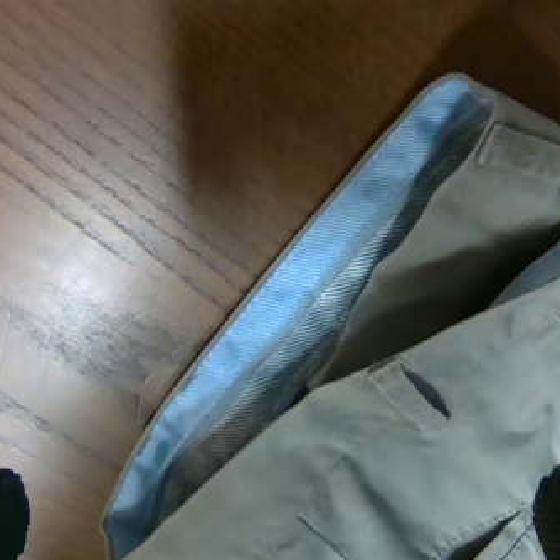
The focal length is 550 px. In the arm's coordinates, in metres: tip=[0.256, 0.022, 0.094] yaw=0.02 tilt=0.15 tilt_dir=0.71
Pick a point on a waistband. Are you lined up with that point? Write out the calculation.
Waistband: at (298, 318)
Going straight down, the gripper lands at: (248, 300)
Gap right in the image ≈ 0.016 m
Gap up in the image ≈ -0.004 m
Image right, in the arm's axes = (cos(yaw), sin(yaw)) = (cos(0.02), sin(0.02)) = (1.000, 0.020)
Image up, in the arm's axes = (-sin(yaw), cos(yaw)) = (-0.020, 1.000)
Move = gap right × image right + gap up × image up = 0.016 × (1.000, 0.020) + (-0.004) × (-0.020, 1.000) = (0.016, -0.004) m
Target = tip + move = (0.256, 0.022) + (0.016, -0.004) = (0.272, 0.018) m
Length of the move = √(0.016² + (-0.004)²) = 0.016 m
Lined up (within 0.02 m)? 0.016 < 0.02, so yes
